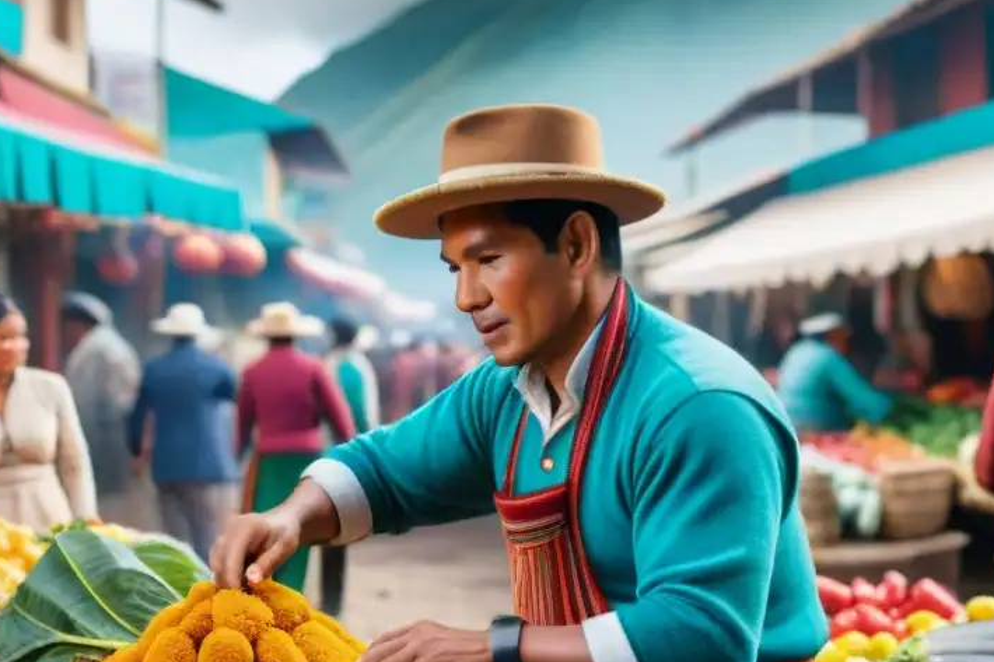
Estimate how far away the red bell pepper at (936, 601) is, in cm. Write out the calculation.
Opposite edges: (911, 586), (961, 615)
Actual span ~ 21.3 cm
Span in pixels = sqrt((961 - 911)**2 + (615 - 586)**2) = 58 px
Focal length ~ 1320 px
Distance from the camera = focal length * actual span / span in pixels = 1320 * 21.3 / 58 = 484.8 cm
